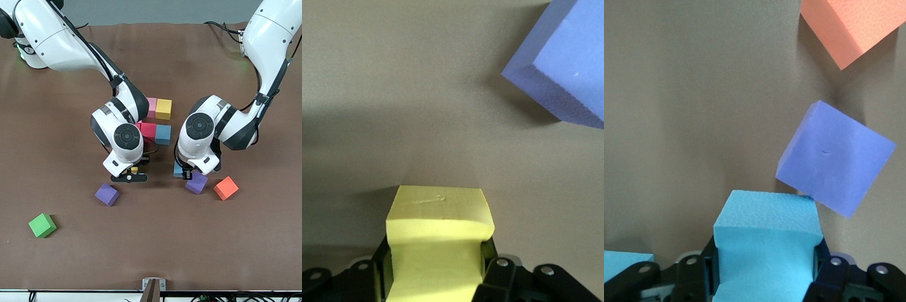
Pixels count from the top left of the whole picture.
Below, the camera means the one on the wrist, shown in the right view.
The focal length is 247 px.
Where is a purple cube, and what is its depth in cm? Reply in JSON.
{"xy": [835, 157], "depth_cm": 16.5}
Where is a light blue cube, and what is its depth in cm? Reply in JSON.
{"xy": [768, 238], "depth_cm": 13.1}
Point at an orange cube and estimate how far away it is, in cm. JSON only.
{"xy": [859, 25], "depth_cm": 14.9}
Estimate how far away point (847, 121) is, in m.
0.162
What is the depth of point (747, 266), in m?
0.133
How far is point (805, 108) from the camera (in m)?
0.218
